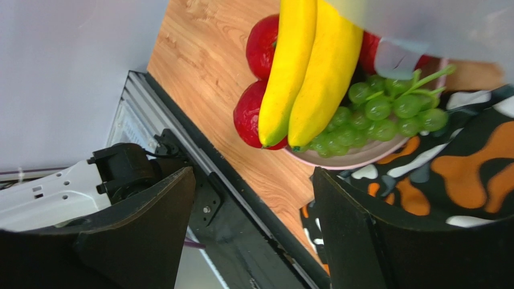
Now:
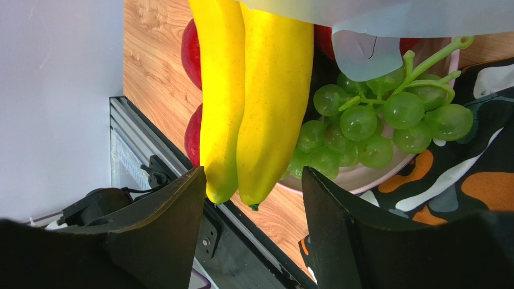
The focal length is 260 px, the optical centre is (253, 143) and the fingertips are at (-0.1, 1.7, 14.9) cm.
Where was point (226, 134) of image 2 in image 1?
[286, 98]
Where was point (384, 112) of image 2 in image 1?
[394, 106]
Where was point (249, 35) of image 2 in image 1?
[319, 38]
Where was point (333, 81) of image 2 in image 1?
[364, 81]
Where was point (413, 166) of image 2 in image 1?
[404, 146]
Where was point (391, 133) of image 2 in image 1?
[395, 121]
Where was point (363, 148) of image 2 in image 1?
[377, 126]
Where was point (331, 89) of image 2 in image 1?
[363, 85]
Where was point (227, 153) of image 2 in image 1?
[284, 110]
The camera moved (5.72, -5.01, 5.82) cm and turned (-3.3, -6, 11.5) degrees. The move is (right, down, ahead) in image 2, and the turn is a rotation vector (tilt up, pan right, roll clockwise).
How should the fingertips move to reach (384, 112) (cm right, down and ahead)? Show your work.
Match in image 1: (394, 106)
Lens distortion: small
With the camera's turn undone = (394, 106) rotated by (3.3, 6, -11.5) degrees = (421, 55)
Disparity in y = 55 - 112 = -57 px
Pixels from centre = 55 - 143 = -88 px
Depth = (focal length × move down - pixels from centre × move ahead) / disparity = (260 × (-5.01) - (-88) × 5.82) / (-57) = (-1302.6 - (-512.16)) / (-57) = -790.44 / (-57) = 13.9 cm
Right of the camera = (x - centre x) × depth / focal length = (384 - 253) × 13.9 / 260 = 7.0 cm
Down from the camera = (y - centre y) × depth / focal length = (112 - 143) × 13.9 / 260 = -1.7 cm
Offset = (right, down, depth) - fingertips = (7.0, -1.7, 13.9) - (-0.1, 1.7, 14.9) = (7.1, -3.4, -1.0) cm
Would closing now pinch that exact spot? no
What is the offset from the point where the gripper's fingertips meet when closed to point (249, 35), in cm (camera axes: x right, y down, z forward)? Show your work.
Match in image 1: (319, 38)
Lens distortion: small
With the camera's turn undone = (319, 38) rotated by (3.3, 6, -11.5) degrees = (325, 2)
Disparity in x = 325 - 249 = 76 px
Pixels from centre = 325 - 253 = 72 px
Depth = (focal length × move right - pixels from centre × move ahead) / disparity = (260 × 5.72 - 72 × 5.82) / 76 = (1487.2 - 419.04) / 76 = 1068.16 / 76 = 14.1 cm
Right of the camera = (x - centre x) × depth / focal length = (249 - 253) × 14.1 / 260 = -0.2 cm
Down from the camera = (y - centre y) × depth / focal length = (35 - 143) × 14.1 / 260 = -5.9 cm
Offset = (right, down, depth) - fingertips = (-0.2, -5.9, 14.1) - (-0.1, 1.7, 14.9) = (-0.1, -7.6, -0.8) cm
Would closing now pinch that exact spot? no
